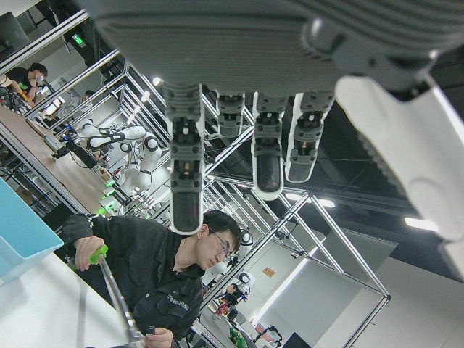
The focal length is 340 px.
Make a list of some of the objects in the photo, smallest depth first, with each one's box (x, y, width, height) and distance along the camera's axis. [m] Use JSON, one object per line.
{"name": "light blue plastic bin", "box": [0, 179, 63, 107], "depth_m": 0.677}
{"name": "eyeglasses", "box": [208, 226, 23, 36], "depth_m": 1.320}

